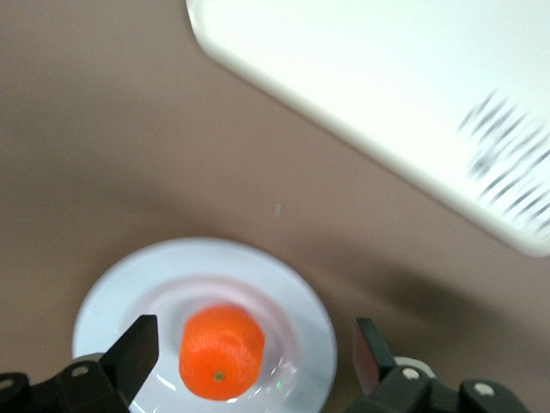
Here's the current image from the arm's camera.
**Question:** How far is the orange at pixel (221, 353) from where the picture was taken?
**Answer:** It's 25.5 centimeters away.

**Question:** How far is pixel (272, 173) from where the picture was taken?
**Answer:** It's 27.4 centimeters away.

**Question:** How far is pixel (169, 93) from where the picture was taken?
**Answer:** It's 25.8 centimeters away.

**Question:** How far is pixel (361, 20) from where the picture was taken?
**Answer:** It's 24.8 centimeters away.

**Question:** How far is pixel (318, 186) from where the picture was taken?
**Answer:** It's 27.8 centimeters away.

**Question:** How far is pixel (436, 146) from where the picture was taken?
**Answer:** It's 27.0 centimeters away.

